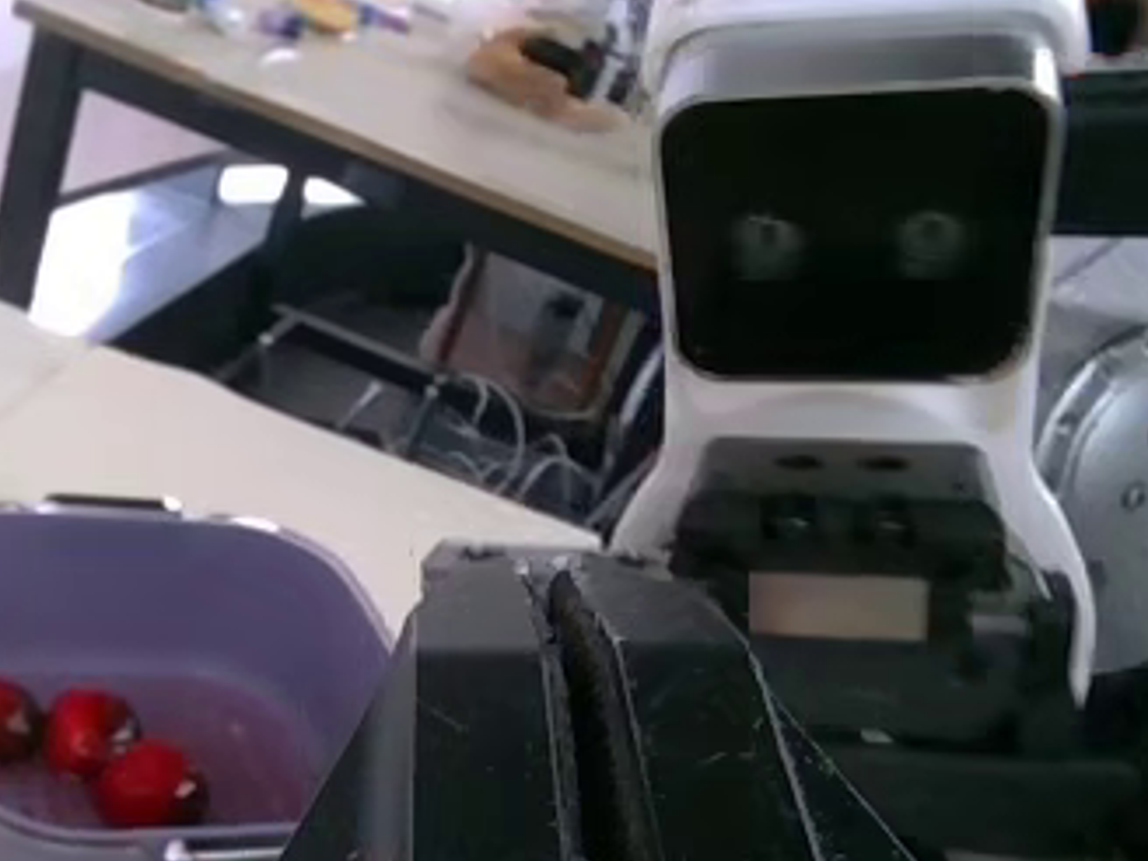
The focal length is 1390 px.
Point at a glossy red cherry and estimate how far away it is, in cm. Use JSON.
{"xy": [152, 789], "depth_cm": 39.6}
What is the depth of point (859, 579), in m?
0.16
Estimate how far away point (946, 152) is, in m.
0.14
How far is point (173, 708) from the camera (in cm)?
45.9
